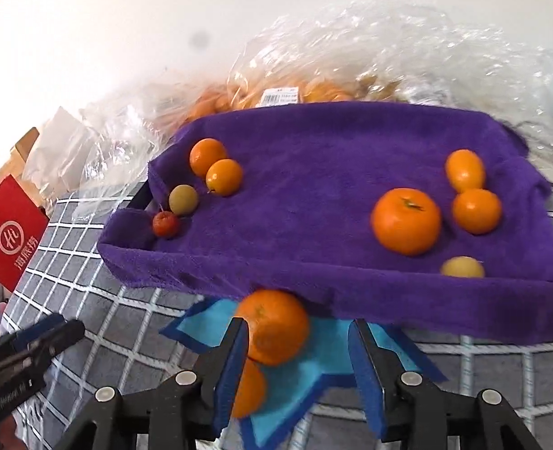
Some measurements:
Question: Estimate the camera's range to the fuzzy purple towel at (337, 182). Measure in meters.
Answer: The depth is 0.220 meters.

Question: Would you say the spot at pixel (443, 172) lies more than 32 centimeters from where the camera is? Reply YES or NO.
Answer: NO

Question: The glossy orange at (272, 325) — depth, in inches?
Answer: 5.0 inches from the camera.

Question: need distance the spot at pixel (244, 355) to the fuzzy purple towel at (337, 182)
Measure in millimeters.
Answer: It comes to 162 millimeters.

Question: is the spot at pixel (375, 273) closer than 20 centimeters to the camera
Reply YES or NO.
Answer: YES

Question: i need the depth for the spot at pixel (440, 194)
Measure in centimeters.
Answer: I'd estimate 18.6 centimeters.

